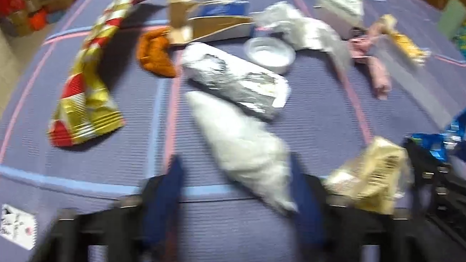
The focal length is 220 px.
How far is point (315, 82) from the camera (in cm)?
18.1
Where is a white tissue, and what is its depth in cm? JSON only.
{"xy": [245, 149], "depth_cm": 11.2}
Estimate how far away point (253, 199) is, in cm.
11.9
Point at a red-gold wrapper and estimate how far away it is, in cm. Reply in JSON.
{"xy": [91, 77], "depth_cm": 12.6}
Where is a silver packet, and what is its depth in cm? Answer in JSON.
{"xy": [238, 81], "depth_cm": 14.4}
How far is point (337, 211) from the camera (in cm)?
7.0
